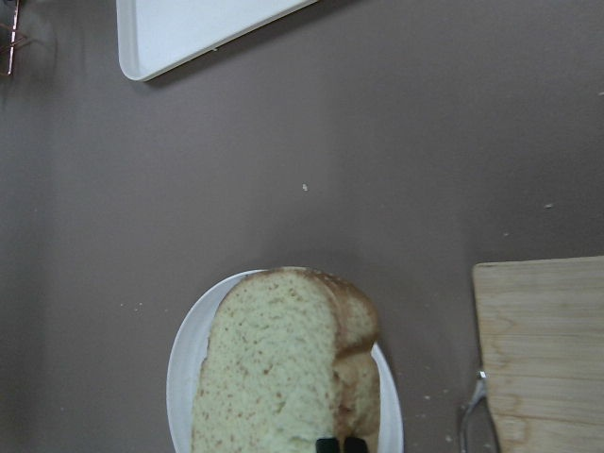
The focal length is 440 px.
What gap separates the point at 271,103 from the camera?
14.40 inches

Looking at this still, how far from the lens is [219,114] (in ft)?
1.293

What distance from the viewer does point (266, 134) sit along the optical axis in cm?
36.6

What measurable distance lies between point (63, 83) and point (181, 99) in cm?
20.8

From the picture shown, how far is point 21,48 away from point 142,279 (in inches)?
15.58

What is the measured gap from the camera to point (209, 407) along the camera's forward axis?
17.6 cm

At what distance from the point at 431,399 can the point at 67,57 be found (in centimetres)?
54.2

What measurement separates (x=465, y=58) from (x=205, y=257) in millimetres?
261

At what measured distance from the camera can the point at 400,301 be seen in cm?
30.0

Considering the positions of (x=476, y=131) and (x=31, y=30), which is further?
(x=31, y=30)

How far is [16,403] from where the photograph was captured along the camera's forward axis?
53.3 centimetres

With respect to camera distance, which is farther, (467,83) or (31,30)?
(31,30)

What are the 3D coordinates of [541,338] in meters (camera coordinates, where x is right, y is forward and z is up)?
(0.131, 0.240, -0.062)

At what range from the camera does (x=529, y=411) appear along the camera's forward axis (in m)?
0.240

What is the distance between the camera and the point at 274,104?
0.364 m

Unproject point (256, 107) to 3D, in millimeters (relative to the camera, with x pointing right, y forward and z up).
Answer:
(-40, 374, 101)

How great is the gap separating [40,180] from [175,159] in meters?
0.234

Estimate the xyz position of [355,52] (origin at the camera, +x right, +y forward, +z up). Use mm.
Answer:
(39, 329, 130)

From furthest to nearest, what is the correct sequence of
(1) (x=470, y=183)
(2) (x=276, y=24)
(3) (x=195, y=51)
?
(3) (x=195, y=51) > (2) (x=276, y=24) > (1) (x=470, y=183)

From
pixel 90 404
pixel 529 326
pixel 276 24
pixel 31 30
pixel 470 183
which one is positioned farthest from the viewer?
pixel 31 30

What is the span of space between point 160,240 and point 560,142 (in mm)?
339

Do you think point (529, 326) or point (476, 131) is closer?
point (529, 326)

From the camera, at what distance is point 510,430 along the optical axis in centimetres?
24.4
